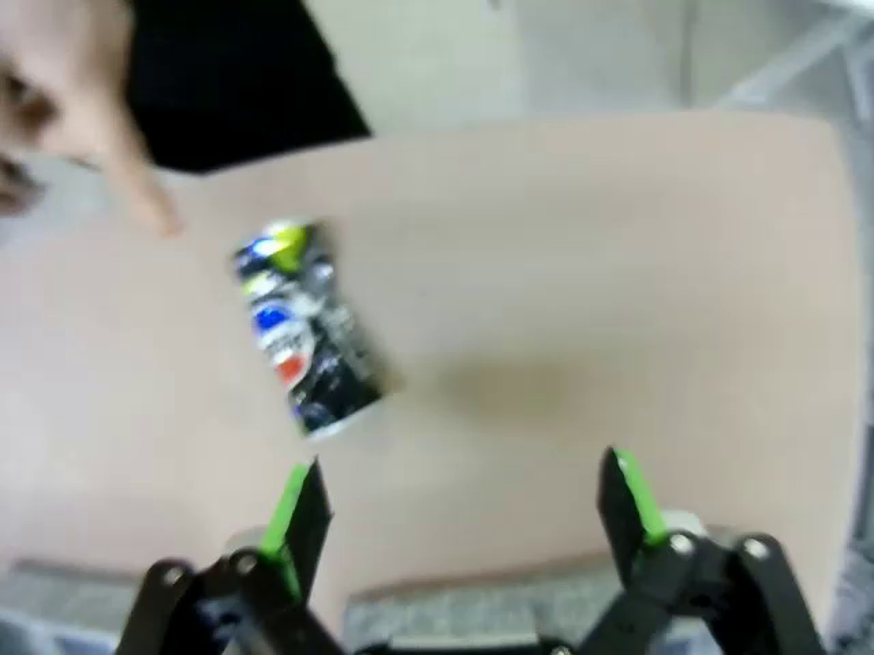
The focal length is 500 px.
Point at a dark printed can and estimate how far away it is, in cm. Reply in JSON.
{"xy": [307, 333], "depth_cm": 24.7}
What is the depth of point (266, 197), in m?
0.287
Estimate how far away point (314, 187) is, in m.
0.284
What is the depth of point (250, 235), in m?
0.289
